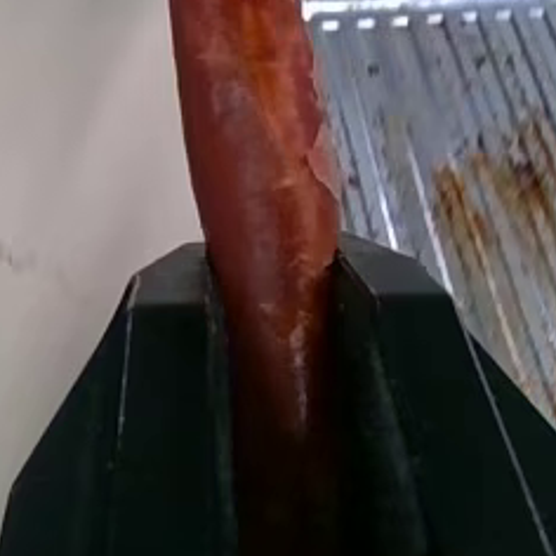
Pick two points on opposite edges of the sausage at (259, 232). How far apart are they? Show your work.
Actual span ≈ 1.3 cm
Edge pixels: (205, 239), (338, 224)
Span in pixels = √((338 - 205)² + (239 - 224)²) = 134 px
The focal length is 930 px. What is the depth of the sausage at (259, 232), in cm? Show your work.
Distance from the camera = focal length · actual span / span in pixels = 930 · 1.3 / 134 = 9.0 cm
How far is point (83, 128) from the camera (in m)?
0.288
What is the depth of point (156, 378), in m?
0.070
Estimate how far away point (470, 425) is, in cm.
6.4
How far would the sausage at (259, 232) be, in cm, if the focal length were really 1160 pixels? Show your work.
Distance from the camera = focal length · actual span / span in pixels = 1160 · 1.3 / 134 = 11.3 cm
